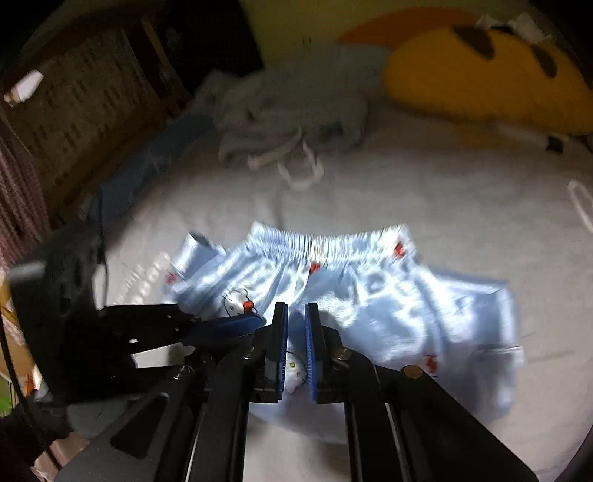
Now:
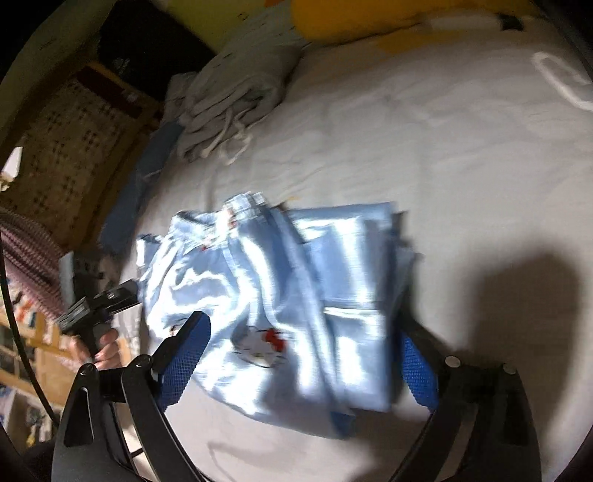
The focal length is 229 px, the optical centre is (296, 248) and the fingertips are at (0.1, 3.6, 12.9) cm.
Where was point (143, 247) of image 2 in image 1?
[197, 250]
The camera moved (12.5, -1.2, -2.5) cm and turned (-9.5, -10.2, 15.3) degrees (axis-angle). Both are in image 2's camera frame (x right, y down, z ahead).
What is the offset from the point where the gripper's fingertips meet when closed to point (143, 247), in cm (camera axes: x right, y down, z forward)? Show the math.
In image 1: (197, 250)
Lens distortion: too large to triangulate
Depth ≈ 23.3 cm
Right of the camera ≈ -18.5 cm
Down from the camera ≈ -0.1 cm
Offset = (right, down, depth) − fingertips = (-18.5, -0.1, 23.3) − (0.1, 3.6, 12.9) = (-18.6, -3.7, 10.4) cm
If I closed now, would that point be between the fingertips? no
